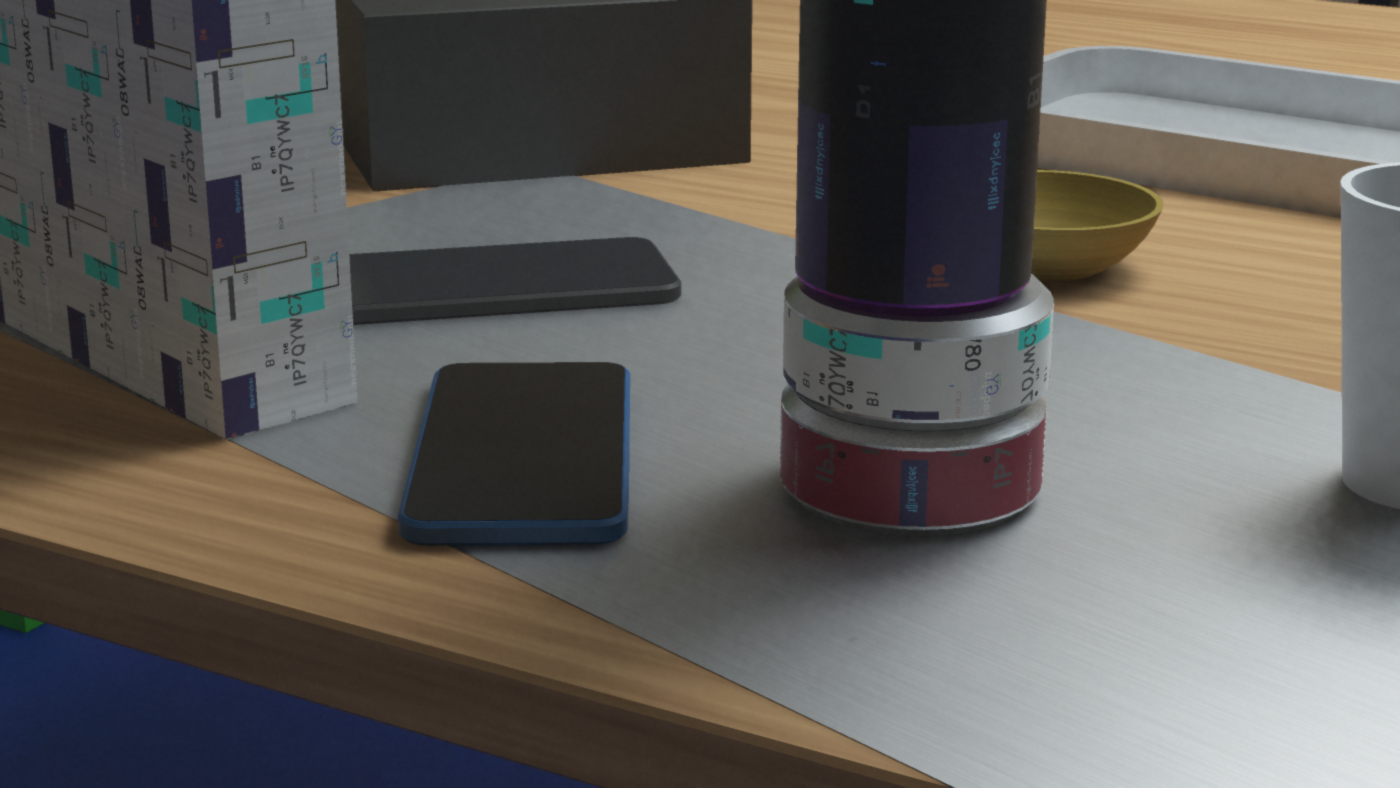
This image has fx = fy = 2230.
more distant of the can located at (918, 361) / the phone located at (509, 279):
the phone
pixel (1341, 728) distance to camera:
0.58 meters
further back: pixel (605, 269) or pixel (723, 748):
pixel (605, 269)
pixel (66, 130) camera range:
0.80 meters
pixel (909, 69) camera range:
0.64 meters
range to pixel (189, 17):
0.72 meters
